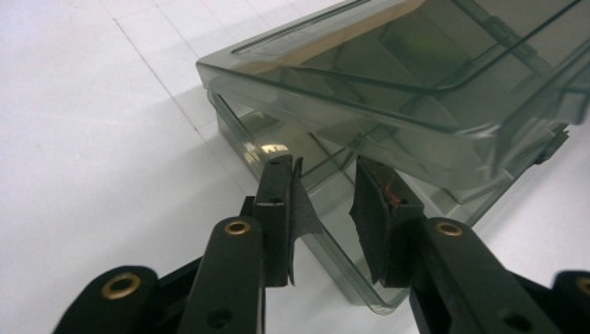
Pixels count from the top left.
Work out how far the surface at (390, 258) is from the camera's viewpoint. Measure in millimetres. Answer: 79 mm.
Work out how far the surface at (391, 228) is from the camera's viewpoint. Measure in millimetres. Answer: 77 mm.
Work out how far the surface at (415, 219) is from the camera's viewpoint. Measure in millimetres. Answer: 78 mm.
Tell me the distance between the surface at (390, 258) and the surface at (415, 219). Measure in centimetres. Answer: 1.2 cm.
